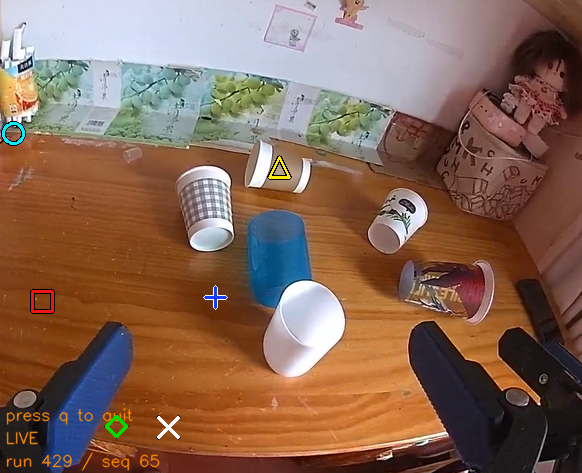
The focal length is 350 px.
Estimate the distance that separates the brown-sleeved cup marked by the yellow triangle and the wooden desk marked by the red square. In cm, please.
~35.3 centimeters

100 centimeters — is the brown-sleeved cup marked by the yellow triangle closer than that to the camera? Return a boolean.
True

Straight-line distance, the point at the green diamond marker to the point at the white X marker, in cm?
Just about 4.9 centimeters.

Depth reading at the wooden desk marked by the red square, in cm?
The wooden desk marked by the red square sits about 29.7 centimeters away.

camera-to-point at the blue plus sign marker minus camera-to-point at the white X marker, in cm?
10.7 centimeters farther.

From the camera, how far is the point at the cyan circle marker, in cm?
It's 44.6 centimeters away.

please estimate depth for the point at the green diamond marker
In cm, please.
Approximately 24.8 centimeters.

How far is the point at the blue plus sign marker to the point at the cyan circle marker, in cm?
48.6 centimeters

